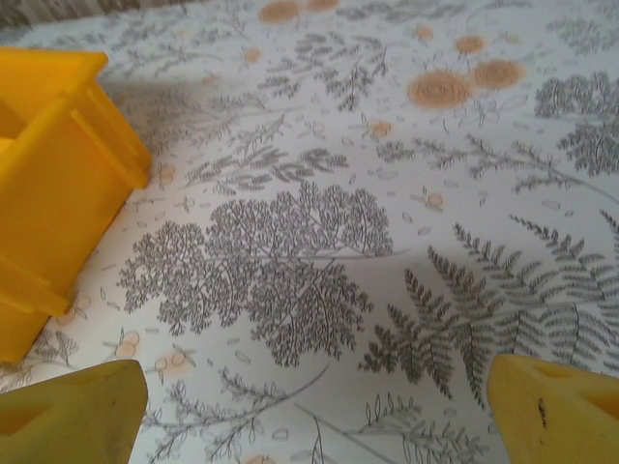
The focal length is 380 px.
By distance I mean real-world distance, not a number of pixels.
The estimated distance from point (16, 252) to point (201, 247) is 9 cm.
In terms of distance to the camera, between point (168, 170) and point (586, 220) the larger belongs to point (168, 170).
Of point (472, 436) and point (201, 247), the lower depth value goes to point (472, 436).
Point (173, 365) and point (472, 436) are 14 cm apart.
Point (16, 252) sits 17 cm from the camera.
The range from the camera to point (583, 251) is 18 cm.
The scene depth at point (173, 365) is 18 cm.
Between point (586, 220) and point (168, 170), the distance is 25 cm.
